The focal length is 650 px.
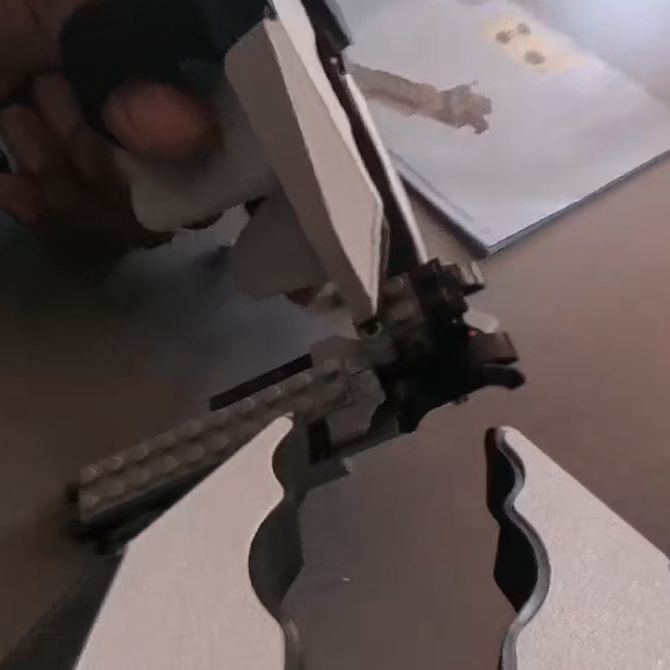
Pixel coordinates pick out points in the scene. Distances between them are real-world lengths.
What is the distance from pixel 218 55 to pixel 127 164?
0.053 metres

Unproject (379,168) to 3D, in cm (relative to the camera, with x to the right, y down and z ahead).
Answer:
(1.5, -4.4, 20.5)

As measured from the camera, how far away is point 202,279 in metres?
0.252

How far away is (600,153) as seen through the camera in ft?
0.949

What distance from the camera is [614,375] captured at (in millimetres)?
215

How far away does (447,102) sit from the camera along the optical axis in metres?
0.314

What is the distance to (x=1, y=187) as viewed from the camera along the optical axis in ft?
0.751

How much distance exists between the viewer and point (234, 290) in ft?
0.814

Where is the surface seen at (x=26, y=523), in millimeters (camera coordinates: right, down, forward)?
(-88, 57, 192)

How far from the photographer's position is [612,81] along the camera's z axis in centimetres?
32.2

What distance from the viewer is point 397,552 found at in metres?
0.178

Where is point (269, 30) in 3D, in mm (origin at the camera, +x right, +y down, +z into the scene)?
(-12, -60, 160)

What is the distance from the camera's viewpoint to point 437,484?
0.629 ft
